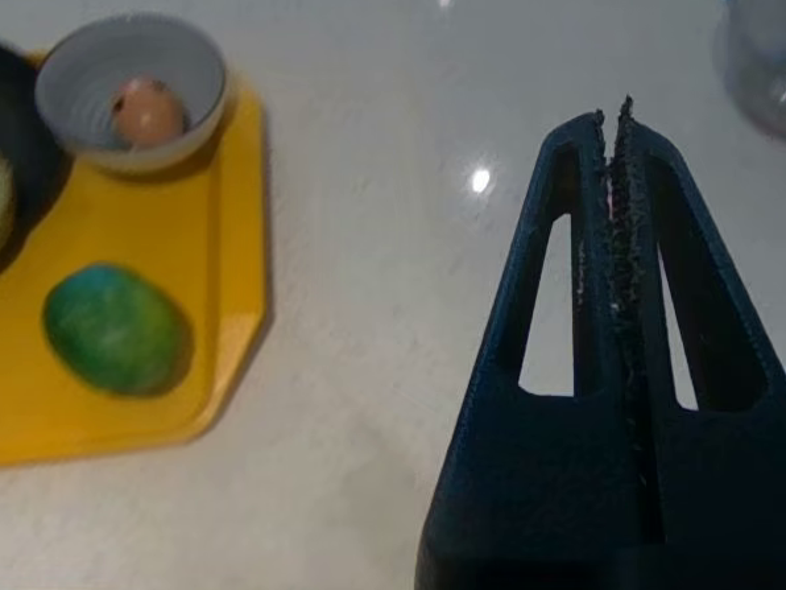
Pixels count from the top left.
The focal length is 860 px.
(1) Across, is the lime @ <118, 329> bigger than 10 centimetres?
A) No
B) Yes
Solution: A
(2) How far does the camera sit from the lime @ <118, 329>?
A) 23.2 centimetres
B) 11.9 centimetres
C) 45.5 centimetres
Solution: C
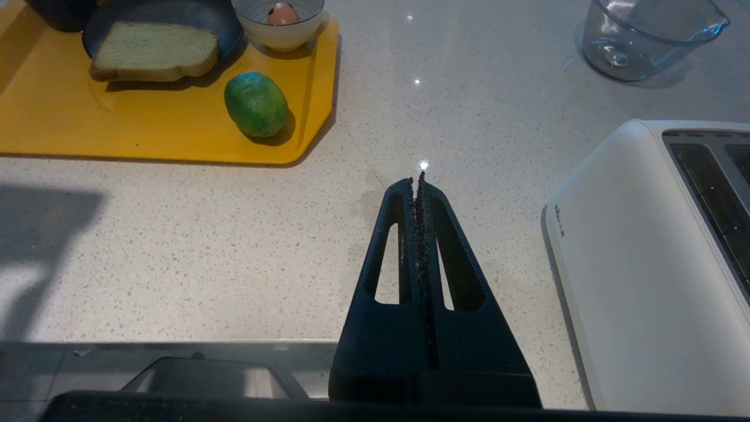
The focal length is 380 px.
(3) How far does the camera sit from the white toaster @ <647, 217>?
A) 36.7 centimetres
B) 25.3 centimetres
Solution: B
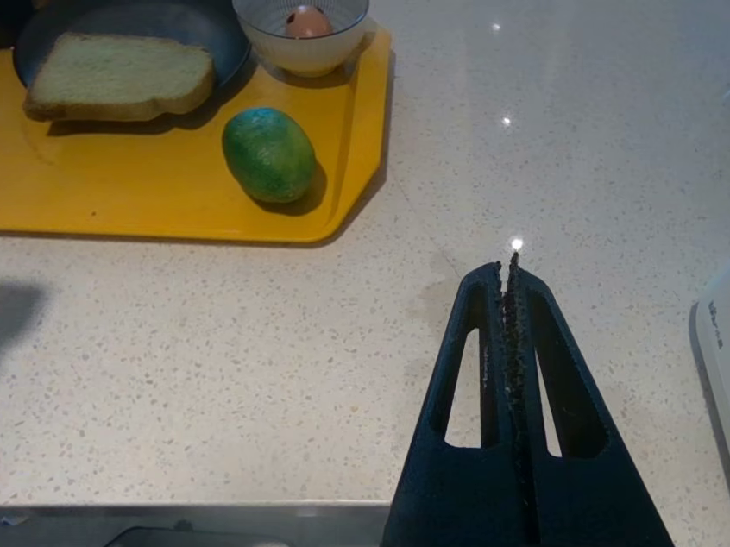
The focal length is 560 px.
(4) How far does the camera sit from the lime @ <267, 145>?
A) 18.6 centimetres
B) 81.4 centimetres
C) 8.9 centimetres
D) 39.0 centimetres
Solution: D
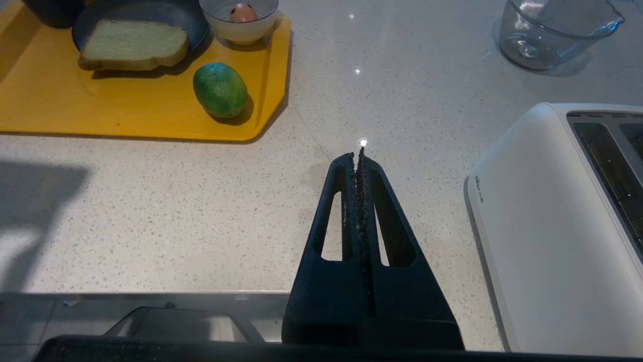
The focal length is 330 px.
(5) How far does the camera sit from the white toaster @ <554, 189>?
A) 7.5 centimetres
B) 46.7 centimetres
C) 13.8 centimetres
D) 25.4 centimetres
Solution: D
